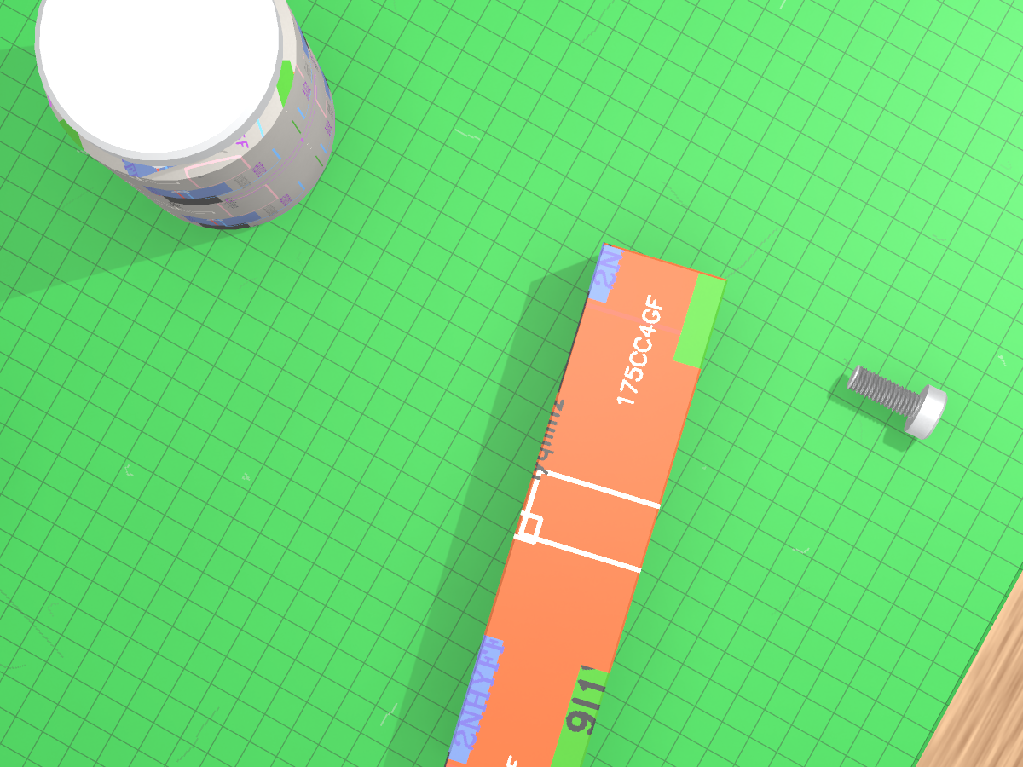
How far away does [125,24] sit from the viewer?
0.579 meters

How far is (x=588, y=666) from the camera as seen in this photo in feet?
2.213

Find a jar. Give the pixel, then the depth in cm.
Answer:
[191, 101], 57.8 cm

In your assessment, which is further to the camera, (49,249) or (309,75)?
(49,249)

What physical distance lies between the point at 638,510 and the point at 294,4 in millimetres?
227

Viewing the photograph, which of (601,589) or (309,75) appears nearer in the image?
(309,75)

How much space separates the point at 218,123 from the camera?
577 mm

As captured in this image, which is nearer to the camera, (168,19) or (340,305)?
(168,19)

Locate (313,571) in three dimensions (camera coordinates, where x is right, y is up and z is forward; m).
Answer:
(-0.072, -0.068, 0.715)

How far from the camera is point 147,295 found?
0.721 metres

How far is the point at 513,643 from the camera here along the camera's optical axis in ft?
2.215

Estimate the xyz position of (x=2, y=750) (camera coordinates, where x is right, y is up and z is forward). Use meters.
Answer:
(-0.185, -0.133, 0.713)

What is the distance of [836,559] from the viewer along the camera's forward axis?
713 mm

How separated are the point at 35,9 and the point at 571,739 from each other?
0.330 meters

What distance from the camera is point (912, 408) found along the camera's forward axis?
702 mm

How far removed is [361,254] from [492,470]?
0.093 metres

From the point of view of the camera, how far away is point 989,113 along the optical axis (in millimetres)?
721

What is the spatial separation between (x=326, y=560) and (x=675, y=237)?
0.570 ft
